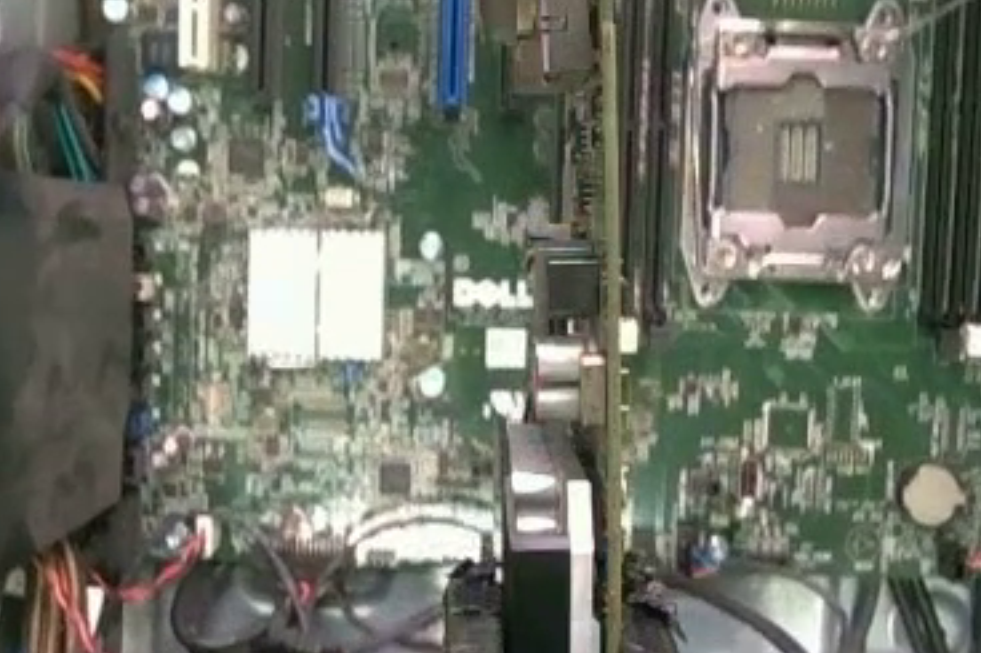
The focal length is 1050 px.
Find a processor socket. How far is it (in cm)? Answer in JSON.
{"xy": [801, 147], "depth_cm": 34.8}
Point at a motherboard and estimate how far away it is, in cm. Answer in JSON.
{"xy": [841, 11], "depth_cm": 34.7}
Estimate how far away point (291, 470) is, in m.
0.352
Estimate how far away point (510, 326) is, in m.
0.351
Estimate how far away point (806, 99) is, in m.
0.347
